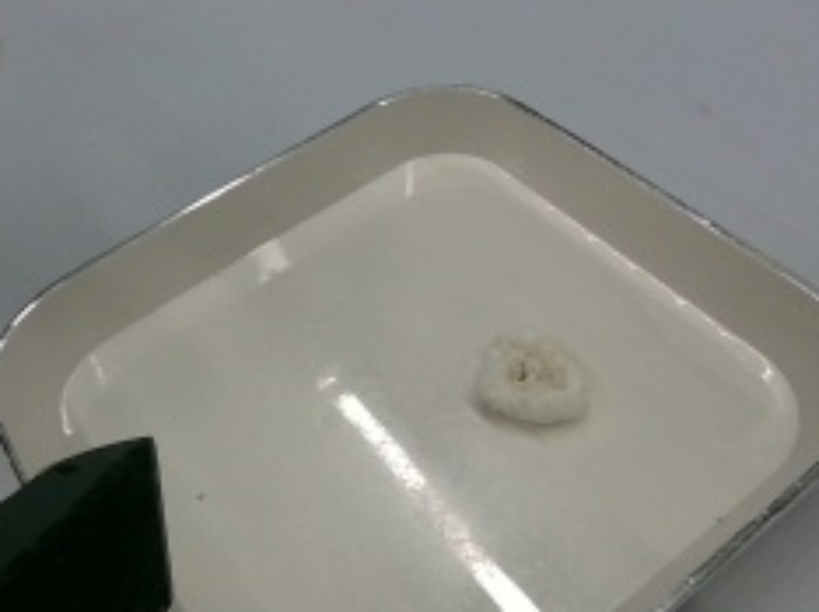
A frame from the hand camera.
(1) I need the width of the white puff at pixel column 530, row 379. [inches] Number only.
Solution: 0.9
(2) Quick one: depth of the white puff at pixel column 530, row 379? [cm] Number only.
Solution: 16.1
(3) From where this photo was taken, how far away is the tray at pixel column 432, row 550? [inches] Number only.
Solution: 5.9
